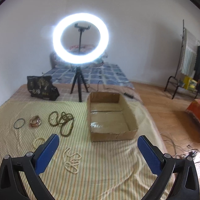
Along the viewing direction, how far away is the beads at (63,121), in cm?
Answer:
38.5 centimetres.
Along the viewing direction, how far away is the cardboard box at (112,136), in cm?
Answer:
29.0 centimetres.
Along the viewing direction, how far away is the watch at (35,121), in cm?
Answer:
35.3 centimetres.
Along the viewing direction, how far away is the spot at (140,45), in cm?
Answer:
145.5 centimetres.
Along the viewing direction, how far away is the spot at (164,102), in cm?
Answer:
120.9 centimetres.
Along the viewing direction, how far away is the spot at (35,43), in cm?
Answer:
71.1 centimetres.
